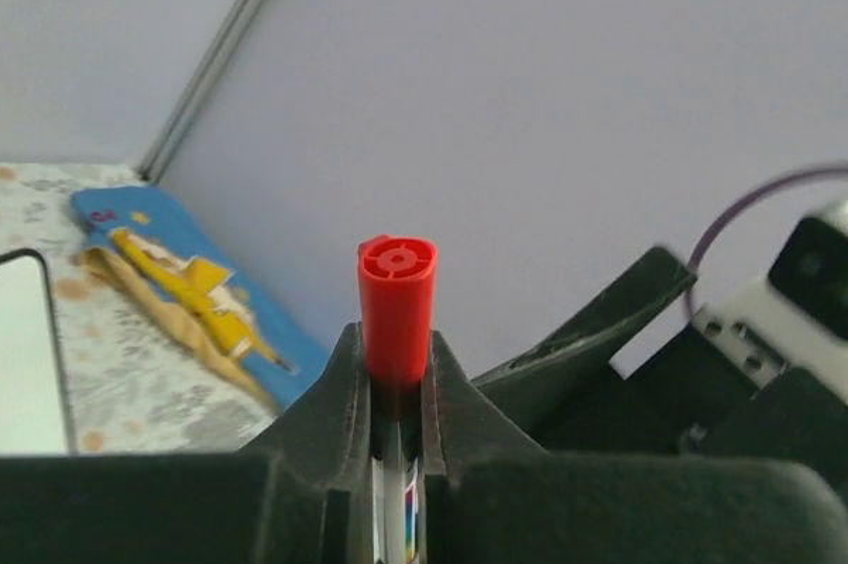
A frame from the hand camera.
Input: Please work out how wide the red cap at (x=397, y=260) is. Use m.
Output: 0.011 m.
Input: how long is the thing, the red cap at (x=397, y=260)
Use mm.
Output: 26 mm.
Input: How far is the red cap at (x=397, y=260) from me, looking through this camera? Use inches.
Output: 3.9 in.
